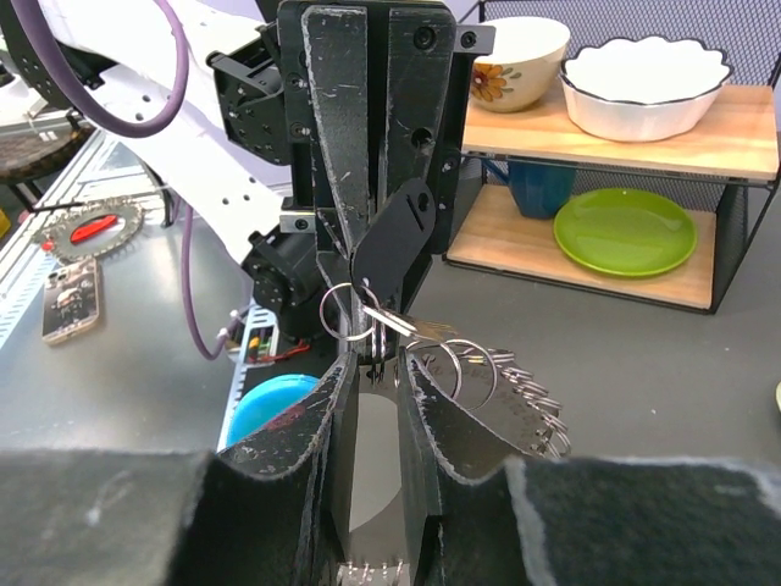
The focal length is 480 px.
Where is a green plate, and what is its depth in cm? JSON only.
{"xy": [625, 232], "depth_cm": 55.1}
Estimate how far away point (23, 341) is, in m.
0.623
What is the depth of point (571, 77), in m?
0.445
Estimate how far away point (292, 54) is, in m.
0.169
